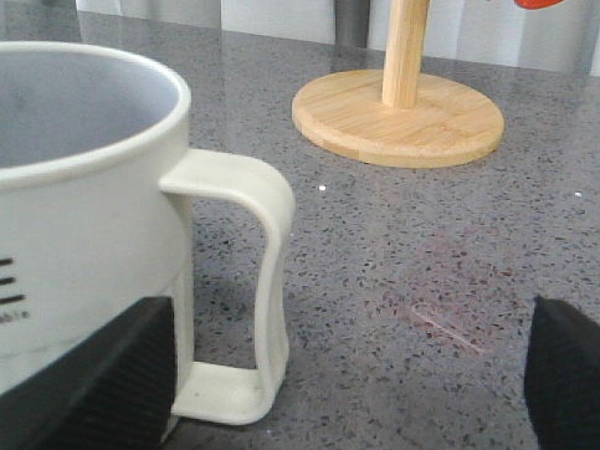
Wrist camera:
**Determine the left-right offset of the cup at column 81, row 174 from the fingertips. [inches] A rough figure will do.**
left 2

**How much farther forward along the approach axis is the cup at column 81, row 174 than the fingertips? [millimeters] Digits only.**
12

